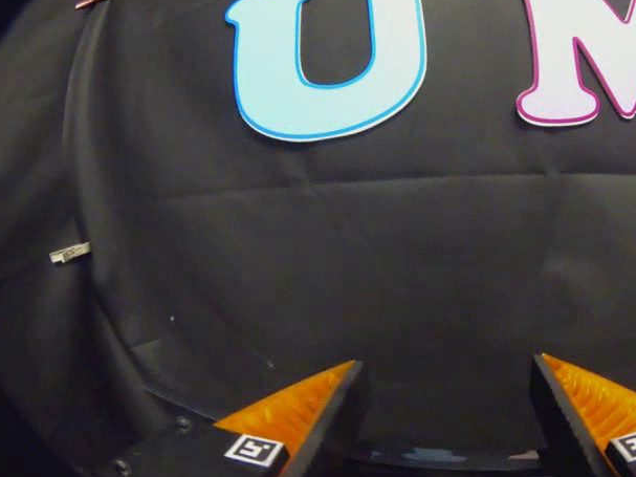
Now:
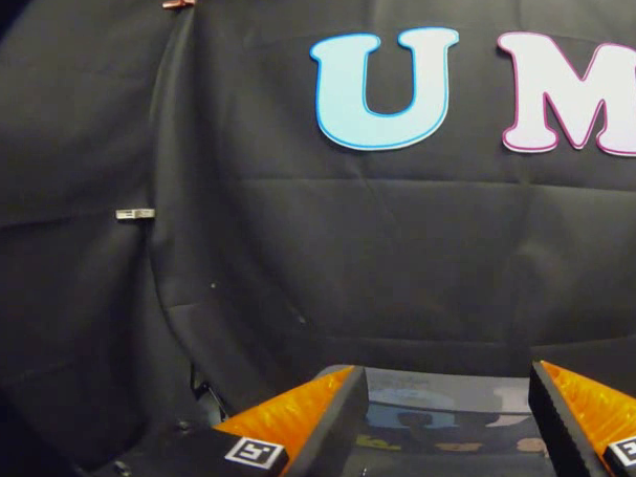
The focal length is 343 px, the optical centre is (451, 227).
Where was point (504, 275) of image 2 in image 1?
[526, 303]
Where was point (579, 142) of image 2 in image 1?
[629, 108]
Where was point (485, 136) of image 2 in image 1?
[488, 107]
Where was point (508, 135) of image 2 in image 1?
[525, 102]
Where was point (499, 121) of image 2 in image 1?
[508, 81]
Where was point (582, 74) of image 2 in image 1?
[623, 14]
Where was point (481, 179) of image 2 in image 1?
[487, 172]
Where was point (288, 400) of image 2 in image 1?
on the gripper
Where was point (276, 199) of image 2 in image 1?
[205, 222]
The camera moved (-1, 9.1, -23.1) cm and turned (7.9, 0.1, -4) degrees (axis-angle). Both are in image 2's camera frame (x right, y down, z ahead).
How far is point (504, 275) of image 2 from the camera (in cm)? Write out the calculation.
In image 1: (526, 303)
Lens distortion: too large to triangulate
Depth ≈ 70.3 cm
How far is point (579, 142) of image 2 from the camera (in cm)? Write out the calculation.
In image 1: (629, 108)
Lens distortion: too large to triangulate
Depth ≈ 66.8 cm
